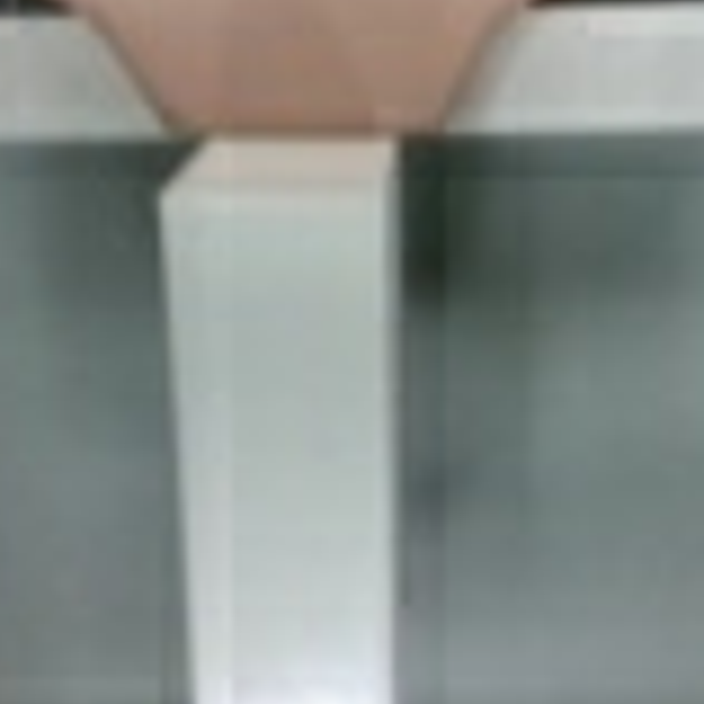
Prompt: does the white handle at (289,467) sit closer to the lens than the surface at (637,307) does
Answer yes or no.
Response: yes

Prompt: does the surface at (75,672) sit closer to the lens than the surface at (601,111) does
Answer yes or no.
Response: no

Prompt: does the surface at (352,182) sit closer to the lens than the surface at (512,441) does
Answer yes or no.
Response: yes

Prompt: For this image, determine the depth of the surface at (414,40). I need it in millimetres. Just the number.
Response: 133

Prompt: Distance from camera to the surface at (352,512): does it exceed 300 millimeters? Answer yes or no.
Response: no

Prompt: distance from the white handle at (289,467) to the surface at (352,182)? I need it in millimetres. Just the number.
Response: 27

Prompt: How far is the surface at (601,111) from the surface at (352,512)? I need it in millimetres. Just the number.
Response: 58

